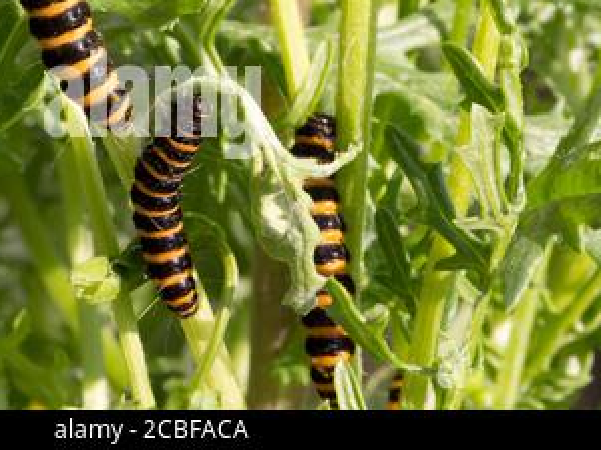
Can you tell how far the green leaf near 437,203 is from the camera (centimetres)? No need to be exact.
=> approximately 21 cm
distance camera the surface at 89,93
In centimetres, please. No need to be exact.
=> approximately 20 cm
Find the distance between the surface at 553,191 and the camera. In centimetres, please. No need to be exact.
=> approximately 20 cm
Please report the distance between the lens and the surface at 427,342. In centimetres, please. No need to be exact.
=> approximately 21 cm
